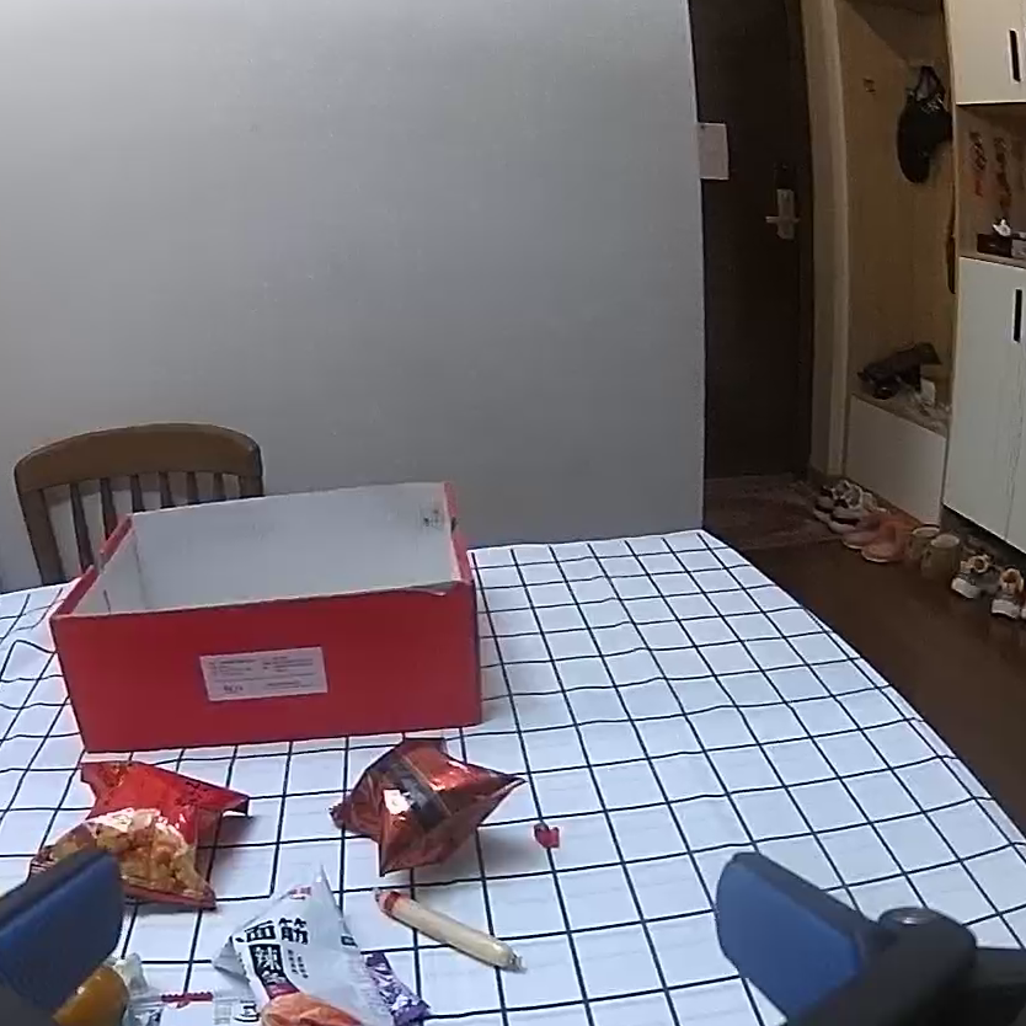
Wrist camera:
Can you tell how far the red chip bag at pixel (420, 803) is from the camera? Tell me briefly.
Roughly 46.5 centimetres from the viewpoint.
Can you estimate how wide the red box at pixel (318, 614) actually is? Tell me briefly.
27.4 centimetres wide.
I need the actual distance from the red box at pixel (318, 614) to the white packet at pixel (297, 954), not the on-screen one. Tell me briefly.
That's roughly 23.5 centimetres.
